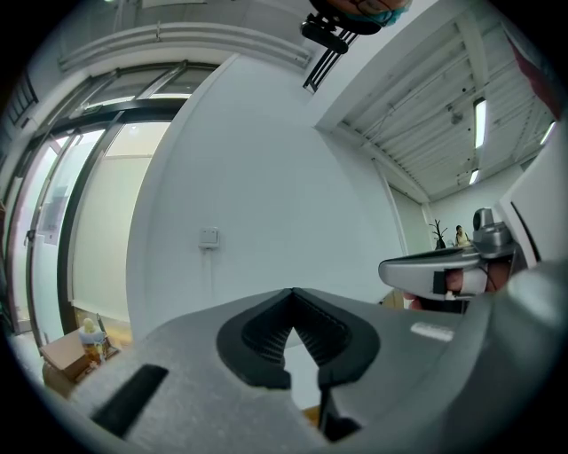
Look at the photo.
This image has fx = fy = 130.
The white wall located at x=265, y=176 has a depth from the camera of 75 centimeters.
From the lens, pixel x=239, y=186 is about 66 centimeters away.
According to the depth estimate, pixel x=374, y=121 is 130 centimeters from the camera.
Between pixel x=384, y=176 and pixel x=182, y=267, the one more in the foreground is pixel x=182, y=267.
